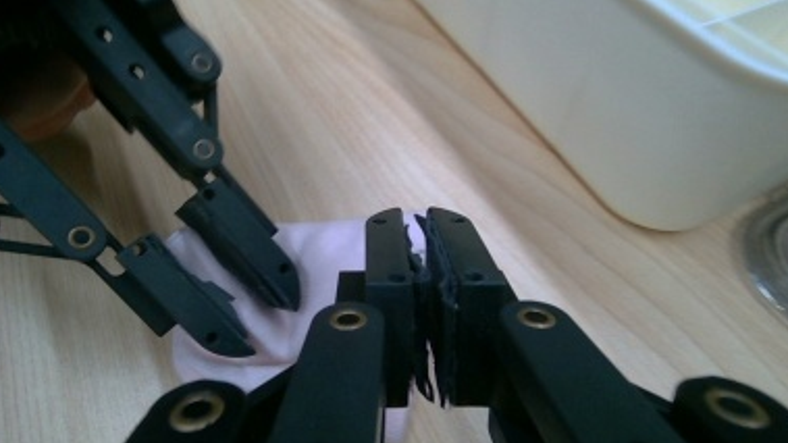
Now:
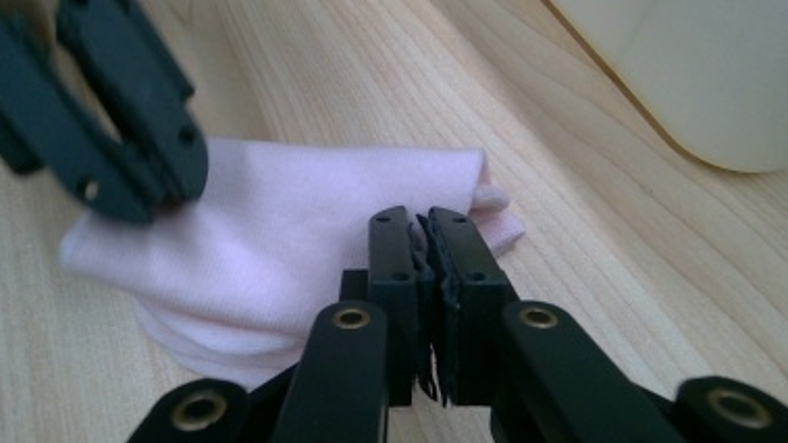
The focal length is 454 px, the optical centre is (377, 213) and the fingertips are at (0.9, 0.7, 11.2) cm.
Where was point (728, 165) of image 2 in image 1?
[654, 224]
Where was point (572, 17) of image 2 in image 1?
[518, 103]
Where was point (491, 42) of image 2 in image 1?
[452, 127]
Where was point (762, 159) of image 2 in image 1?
[677, 220]
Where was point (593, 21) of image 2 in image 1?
[534, 107]
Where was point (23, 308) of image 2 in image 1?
[62, 380]
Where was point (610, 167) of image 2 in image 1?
[555, 231]
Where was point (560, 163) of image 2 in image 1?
[513, 229]
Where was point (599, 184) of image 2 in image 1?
[547, 246]
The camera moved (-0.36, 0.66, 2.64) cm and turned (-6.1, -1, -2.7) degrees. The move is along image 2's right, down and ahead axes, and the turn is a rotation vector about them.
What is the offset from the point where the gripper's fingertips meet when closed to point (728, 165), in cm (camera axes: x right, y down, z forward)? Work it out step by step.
In image 1: (654, 224)
Lens distortion: small
Without the rotation = (654, 224) rotated by (6.1, 1, 2.7) degrees = (666, 189)
Parallax in x = 666 - 728 = -62 px
Pixels from centre = 666 - 377 = 289 px
Depth = (focal length × move right - pixels from centre × move ahead) / parallax = (454 × (-0.36) - 289 × 2.64) / (-62) = (-163.44 - 762.96) / (-62) = -926.4 / (-62) = 14.9 cm
Right of the camera ≈ 11.7 cm
Down from the camera ≈ -1.6 cm
Offset = (right, down, depth) - fingertips = (11.7, -1.6, 14.9) - (0.9, 0.7, 11.2) = (10.8, -2.3, 3.7) cm
Would the fingertips close on that exact spot? no
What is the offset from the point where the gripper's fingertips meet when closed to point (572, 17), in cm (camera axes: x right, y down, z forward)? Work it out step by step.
In image 1: (518, 103)
Lens distortion: small
Without the rotation = (518, 103) rotated by (6.1, 1, 2.7) degrees = (538, 57)
Parallax in y = 57 - 17 = 40 px
Pixels from centre = 57 - 213 = -156 px
Depth = (focal length × move down - pixels from centre × move ahead) / parallax = (454 × 0.66 - (-156) × 2.64) / 40 = (299.64 - (-411.84)) / 40 = 711.48 / 40 = 17.8 cm
Right of the camera = (x - centre x) × depth / focal length = (572 - 377) × 17.8 / 454 = 7.6 cm
Down from the camera = (y - centre y) × depth / focal length = (17 - 213) × 17.8 / 454 = -7.7 cm
Offset = (right, down, depth) - fingertips = (7.6, -7.7, 17.8) - (0.9, 0.7, 11.2) = (6.7, -8.4, 6.6) cm
Would the fingertips close on that exact spot? no
